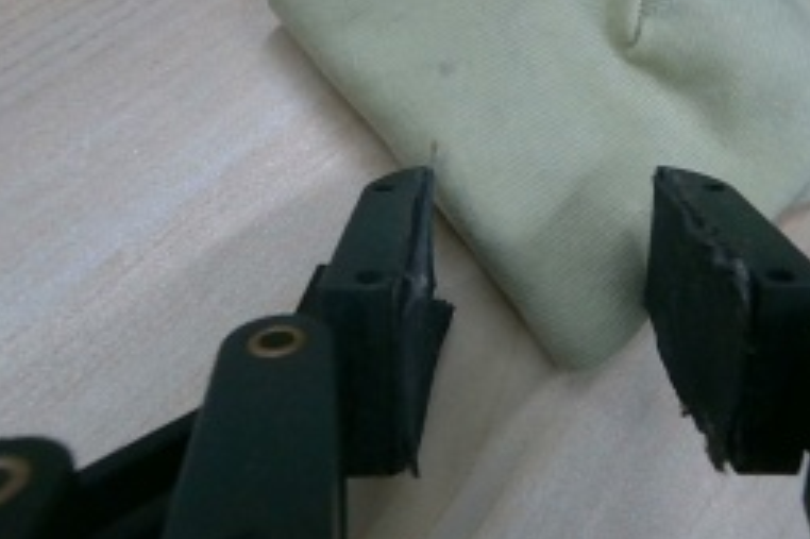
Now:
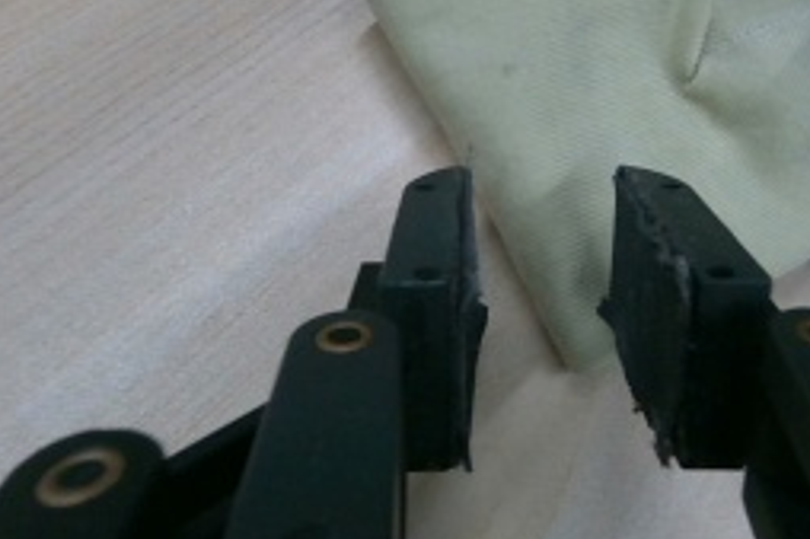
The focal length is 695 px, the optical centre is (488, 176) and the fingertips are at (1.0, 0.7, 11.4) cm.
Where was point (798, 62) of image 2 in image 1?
[741, 12]
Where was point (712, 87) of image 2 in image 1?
[657, 49]
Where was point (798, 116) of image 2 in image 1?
[748, 69]
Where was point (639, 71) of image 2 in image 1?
[580, 44]
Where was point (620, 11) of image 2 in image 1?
out of view
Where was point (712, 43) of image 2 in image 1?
[651, 2]
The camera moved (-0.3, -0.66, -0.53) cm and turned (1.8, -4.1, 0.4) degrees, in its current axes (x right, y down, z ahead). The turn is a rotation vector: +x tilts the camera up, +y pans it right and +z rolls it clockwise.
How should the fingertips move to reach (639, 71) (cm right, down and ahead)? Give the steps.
In image 1: (580, 44)
Lens distortion: small
Without the rotation = (580, 44) rotated by (-1.8, 4.1, -0.4) degrees = (630, 64)
Parallax in x = 630 - 639 = -9 px, too small to triangulate
Estimated depth ~ 11.2 cm
Right of the camera = (x - centre x) * depth / focal length = (639 - 488) * 11.2 / 695 = 2.4 cm
Down from the camera = (y - centre y) * depth / focal length = (71 - 176) * 11.2 / 695 = -1.7 cm
Offset = (right, down, depth) - fingertips = (2.4, -1.7, 11.2) - (1.0, 0.7, 11.4) = (1.4, -2.4, -0.2) cm
Between the fingers? no
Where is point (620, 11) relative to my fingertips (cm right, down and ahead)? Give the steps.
In image 1: out of view, so can't triangulate
Estimated depth ~ 11.3 cm
Right of the camera = (x - centre x) * depth / focal length = (620 - 488) * 11.3 / 695 = 2.1 cm
Down from the camera = (y - centre y) * depth / focal length = (11 - 176) * 11.3 / 695 = -2.7 cm
Offset = (right, down, depth) - fingertips = (2.1, -2.7, 11.3) - (1.0, 0.7, 11.4) = (1.1, -3.4, -0.1) cm
Between the fingers? no
